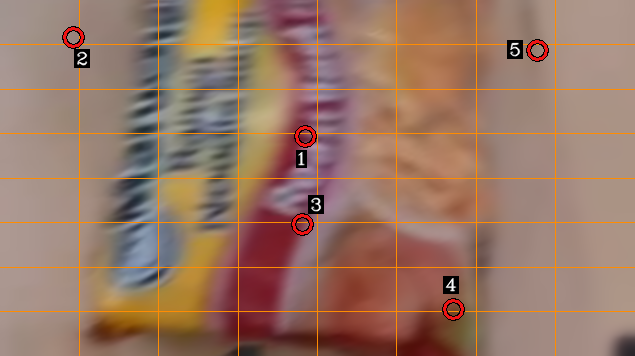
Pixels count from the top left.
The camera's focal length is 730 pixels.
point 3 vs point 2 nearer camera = point 3
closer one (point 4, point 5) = point 4
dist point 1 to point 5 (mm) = 92
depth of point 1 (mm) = 195
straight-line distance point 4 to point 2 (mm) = 162
